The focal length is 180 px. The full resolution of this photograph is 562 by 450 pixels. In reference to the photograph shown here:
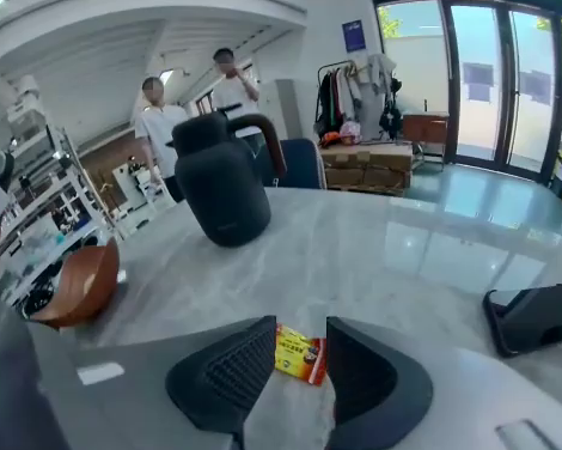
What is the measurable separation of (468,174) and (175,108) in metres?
3.446

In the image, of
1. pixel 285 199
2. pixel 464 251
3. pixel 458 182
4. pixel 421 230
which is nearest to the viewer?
pixel 464 251

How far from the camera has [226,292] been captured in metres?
0.234

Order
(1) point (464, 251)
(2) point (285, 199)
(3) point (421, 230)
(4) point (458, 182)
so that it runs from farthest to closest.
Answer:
(4) point (458, 182) > (2) point (285, 199) > (3) point (421, 230) > (1) point (464, 251)

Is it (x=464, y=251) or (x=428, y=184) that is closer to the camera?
(x=464, y=251)

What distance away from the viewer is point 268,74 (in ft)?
9.583

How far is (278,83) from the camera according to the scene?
99.21 inches

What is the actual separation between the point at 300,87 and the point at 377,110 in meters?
1.429

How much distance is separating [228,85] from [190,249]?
186.0 centimetres

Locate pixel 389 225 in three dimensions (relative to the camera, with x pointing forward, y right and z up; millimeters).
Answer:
(255, 170, 0)

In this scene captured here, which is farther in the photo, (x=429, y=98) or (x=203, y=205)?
(x=429, y=98)

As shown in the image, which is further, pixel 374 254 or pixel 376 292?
pixel 374 254

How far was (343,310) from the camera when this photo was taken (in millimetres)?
168

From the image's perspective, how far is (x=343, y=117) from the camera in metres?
2.051

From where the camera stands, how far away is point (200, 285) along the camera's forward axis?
0.849ft

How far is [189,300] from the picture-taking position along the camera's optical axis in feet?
0.780

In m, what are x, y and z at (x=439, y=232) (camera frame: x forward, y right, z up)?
(0.209, 0.232, -0.010)

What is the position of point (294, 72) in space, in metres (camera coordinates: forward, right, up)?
(2.579, 0.165, 2.594)

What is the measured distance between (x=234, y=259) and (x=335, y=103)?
245.9 cm

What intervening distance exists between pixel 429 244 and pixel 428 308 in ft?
0.337

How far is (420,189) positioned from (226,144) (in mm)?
2108

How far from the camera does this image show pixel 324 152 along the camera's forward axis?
70.02 inches

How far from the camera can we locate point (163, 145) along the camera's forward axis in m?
1.336
